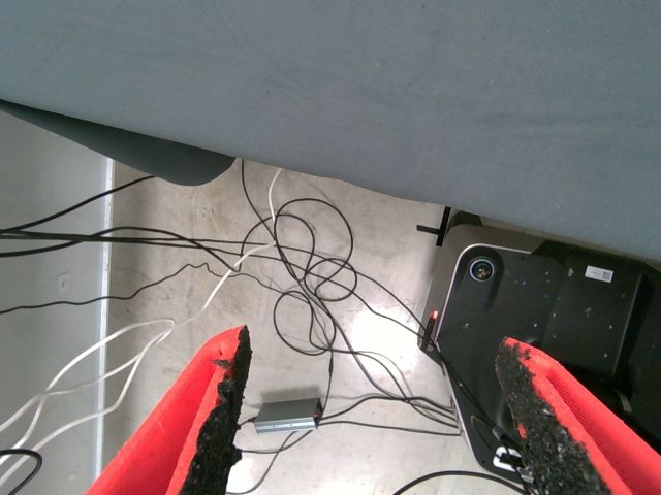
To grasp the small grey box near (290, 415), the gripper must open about 0.3 ft.
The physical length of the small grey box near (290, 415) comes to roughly 0.7 ft.
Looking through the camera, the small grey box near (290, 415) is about 4.4 ft away.
